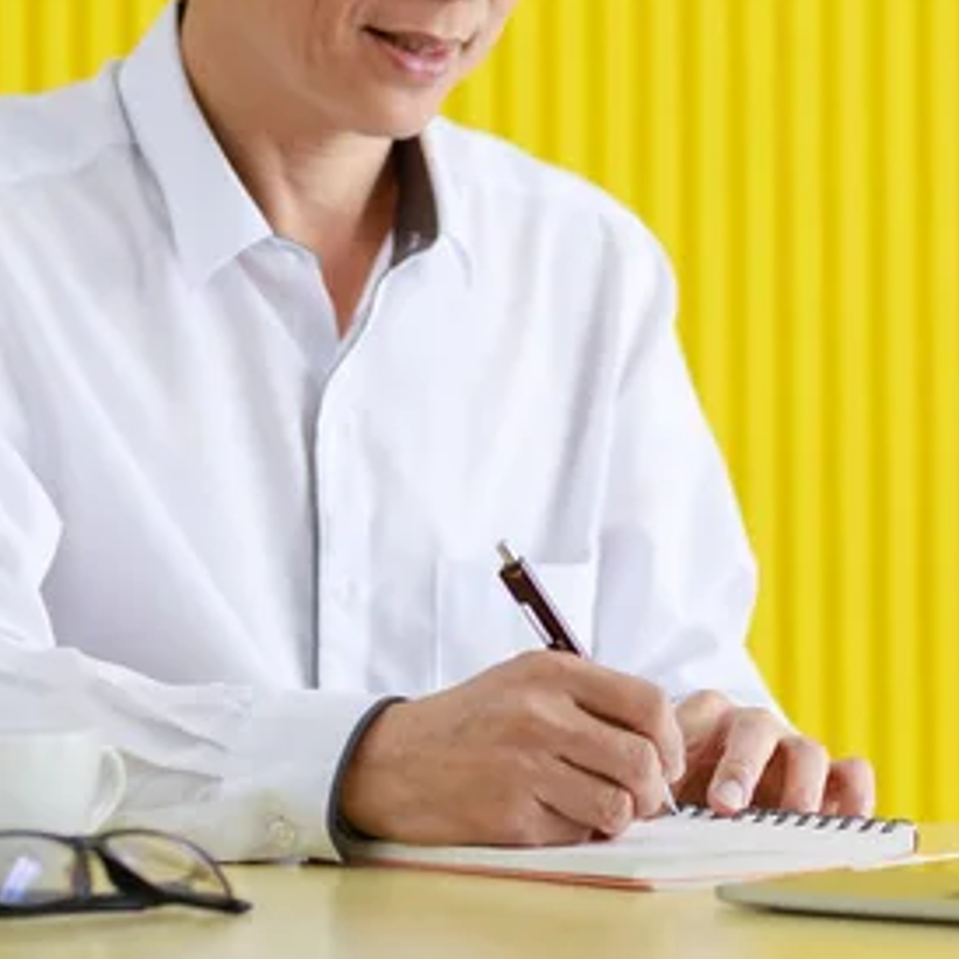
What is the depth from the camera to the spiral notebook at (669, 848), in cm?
203.1
